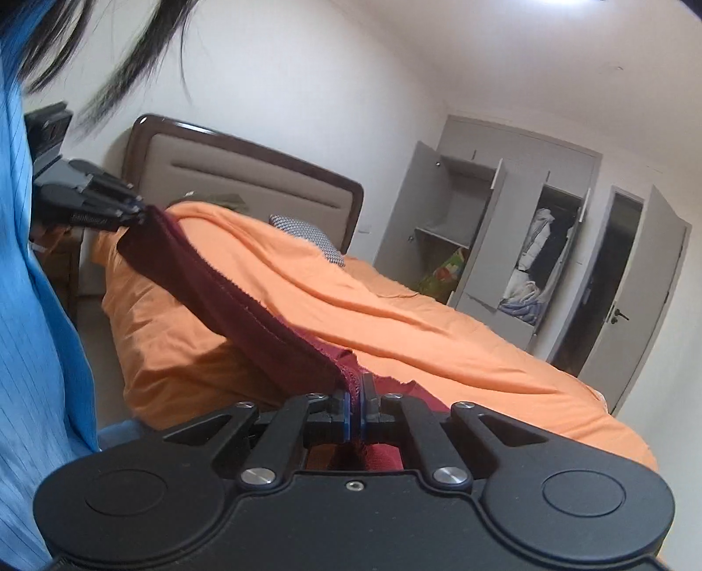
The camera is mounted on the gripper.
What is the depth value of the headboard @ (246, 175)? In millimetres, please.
Around 1800 mm.
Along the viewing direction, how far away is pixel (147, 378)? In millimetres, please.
I'd say 422 mm.
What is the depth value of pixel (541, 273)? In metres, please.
Roughly 2.76 m from the viewpoint.
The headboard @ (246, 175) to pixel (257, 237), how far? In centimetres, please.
I'd say 101 cm.
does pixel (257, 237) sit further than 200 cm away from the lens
no
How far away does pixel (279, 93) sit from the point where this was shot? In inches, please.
Roughly 72 in.
